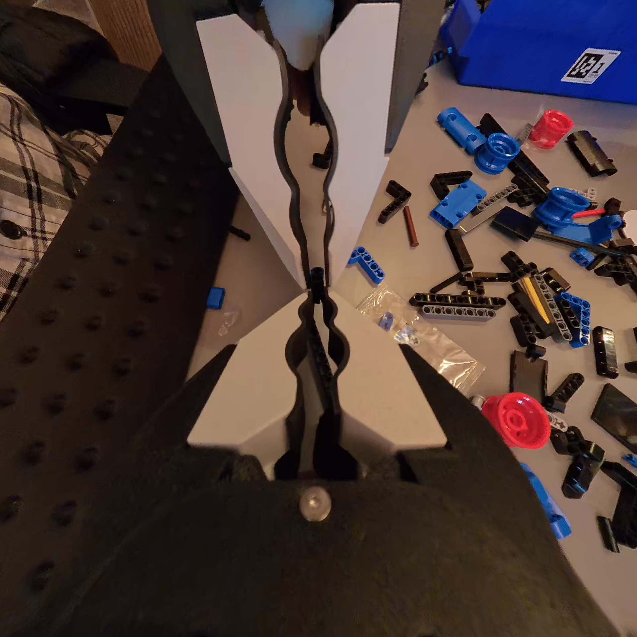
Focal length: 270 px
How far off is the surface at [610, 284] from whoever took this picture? 0.225m.
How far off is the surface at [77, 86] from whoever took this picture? 0.373m.
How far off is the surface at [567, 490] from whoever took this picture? 0.159m.
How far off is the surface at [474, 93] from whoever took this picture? 0.309m.
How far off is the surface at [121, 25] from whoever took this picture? 0.455m.
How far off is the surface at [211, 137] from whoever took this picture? 0.101m.
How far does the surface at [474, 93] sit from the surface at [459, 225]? 0.205m.
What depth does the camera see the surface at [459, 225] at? 0.230m.
